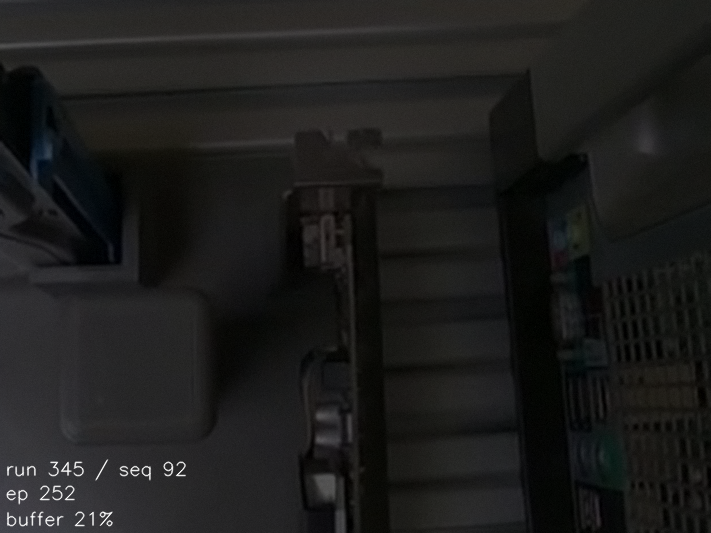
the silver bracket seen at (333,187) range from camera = 19.9 cm.
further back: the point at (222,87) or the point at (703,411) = The point at (222,87).
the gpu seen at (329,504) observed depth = 22.5 cm.
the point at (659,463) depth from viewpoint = 24.1 cm.
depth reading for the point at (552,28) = 33.8 cm.
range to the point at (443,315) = 31.8 cm.
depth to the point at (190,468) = 29.5 cm.
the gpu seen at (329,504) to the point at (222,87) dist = 16.2 cm.
